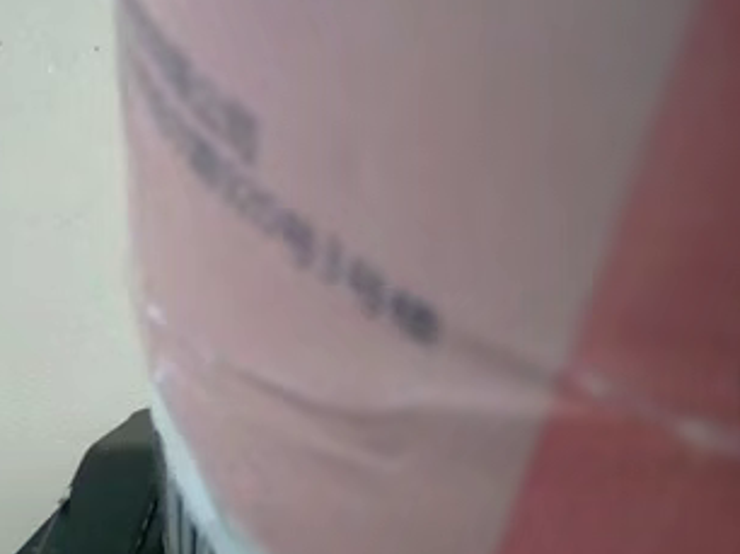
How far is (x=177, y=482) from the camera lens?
0.065 m

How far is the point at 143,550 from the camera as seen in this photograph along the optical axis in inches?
2.58

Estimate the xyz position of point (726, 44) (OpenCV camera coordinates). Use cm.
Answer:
(2.0, -1.3, 5.2)

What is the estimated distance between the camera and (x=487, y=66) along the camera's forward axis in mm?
55

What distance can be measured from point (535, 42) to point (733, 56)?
0.036 feet

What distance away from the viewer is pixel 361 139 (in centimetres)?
6.0

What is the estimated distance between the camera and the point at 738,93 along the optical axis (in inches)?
2.06

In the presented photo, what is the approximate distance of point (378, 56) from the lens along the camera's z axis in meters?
0.058

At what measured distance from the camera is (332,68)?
2.37 inches

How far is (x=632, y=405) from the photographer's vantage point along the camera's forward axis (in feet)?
0.194

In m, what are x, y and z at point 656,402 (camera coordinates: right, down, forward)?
(0.018, 0.008, 0.058)

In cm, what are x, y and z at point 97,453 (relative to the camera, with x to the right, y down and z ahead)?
(-2.4, 1.6, 8.5)

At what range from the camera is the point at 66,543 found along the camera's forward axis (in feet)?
0.222
